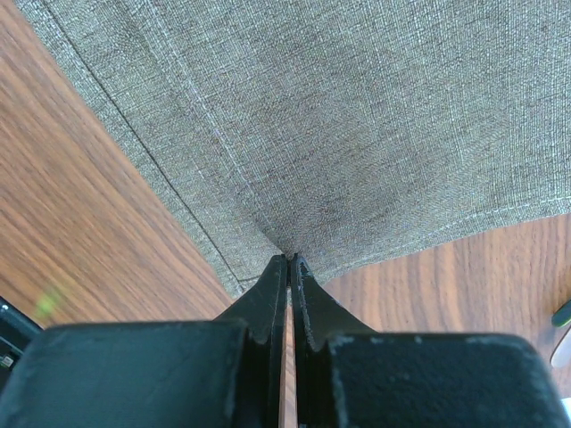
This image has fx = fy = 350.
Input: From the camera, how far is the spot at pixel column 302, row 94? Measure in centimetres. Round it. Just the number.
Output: 14
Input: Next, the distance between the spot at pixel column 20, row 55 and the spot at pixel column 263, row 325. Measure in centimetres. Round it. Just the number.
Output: 14
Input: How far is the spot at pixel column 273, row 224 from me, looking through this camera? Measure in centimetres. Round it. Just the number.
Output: 18
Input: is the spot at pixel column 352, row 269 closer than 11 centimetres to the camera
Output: no
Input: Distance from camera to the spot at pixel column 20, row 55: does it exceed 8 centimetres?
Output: yes
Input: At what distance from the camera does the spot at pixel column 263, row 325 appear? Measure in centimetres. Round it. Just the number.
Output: 8
